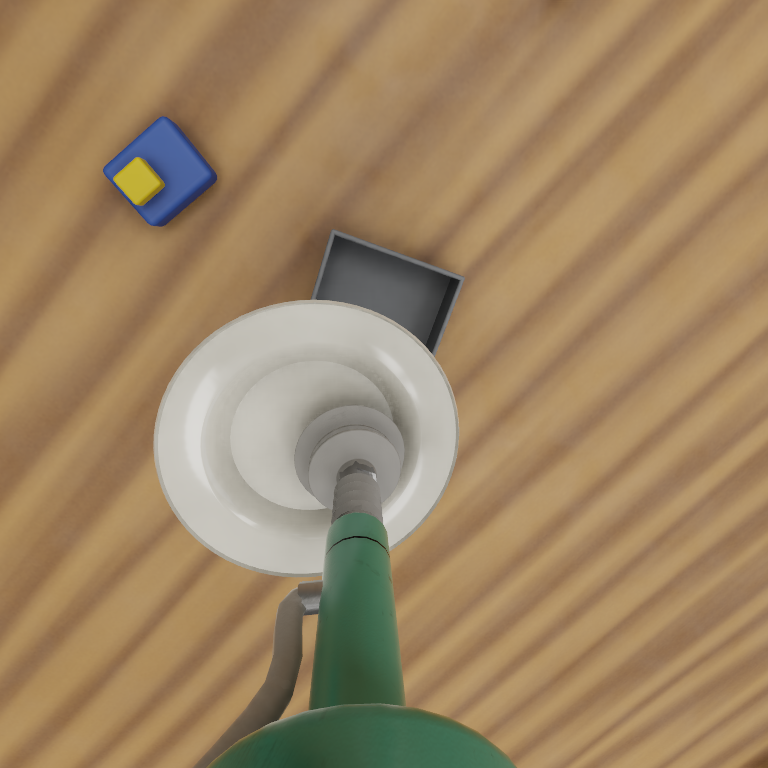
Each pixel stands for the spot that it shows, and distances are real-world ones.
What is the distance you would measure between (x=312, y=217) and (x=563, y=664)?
46.8 centimetres

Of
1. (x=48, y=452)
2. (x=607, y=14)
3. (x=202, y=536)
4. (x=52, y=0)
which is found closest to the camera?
(x=202, y=536)

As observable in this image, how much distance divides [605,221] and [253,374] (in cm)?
27.2

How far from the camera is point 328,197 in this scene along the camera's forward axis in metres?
0.290

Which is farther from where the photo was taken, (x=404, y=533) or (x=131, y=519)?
(x=131, y=519)

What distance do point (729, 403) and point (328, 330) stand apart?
1.205 ft

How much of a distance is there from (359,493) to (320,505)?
0.216ft

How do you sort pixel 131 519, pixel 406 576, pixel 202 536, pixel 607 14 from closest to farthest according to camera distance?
pixel 202 536
pixel 607 14
pixel 131 519
pixel 406 576

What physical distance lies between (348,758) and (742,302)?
0.416 metres

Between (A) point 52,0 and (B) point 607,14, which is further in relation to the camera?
(B) point 607,14

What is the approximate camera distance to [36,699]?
0.387 metres

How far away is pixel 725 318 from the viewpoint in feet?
1.129

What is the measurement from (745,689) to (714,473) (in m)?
0.283

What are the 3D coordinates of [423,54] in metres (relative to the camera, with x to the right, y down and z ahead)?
(0.024, -0.200, 0.271)

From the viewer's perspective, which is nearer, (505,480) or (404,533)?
(404,533)

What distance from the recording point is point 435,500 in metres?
0.197

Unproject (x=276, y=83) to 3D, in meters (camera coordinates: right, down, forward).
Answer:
(-0.064, -0.180, 0.268)

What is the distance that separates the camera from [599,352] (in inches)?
13.47

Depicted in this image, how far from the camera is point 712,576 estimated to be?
42.4cm

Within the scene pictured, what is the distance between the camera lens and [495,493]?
1.217 feet

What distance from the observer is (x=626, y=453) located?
372 mm

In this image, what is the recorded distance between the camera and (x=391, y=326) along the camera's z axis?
0.557ft

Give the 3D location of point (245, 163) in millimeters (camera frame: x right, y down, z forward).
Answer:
(-86, -138, 279)
